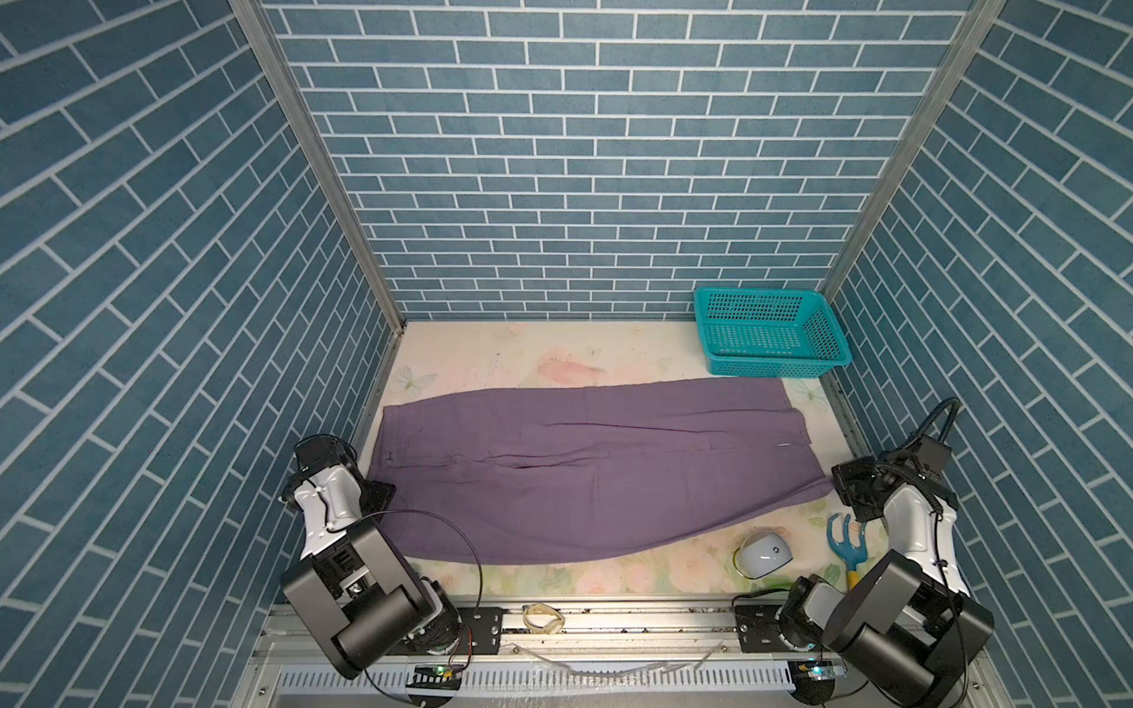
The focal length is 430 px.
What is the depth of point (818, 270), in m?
1.140
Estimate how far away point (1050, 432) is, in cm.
62.6
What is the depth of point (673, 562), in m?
0.828
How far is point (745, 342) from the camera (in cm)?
119.4
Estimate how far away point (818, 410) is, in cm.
105.7
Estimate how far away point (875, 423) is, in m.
1.013
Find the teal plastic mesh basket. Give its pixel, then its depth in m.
(740, 332), 1.217 m
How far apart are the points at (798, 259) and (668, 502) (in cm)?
70.0
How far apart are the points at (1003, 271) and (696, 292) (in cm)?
60.6
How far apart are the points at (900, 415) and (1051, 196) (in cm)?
46.9
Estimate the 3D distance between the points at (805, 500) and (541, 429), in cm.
56.2
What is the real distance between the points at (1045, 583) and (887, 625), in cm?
43.2
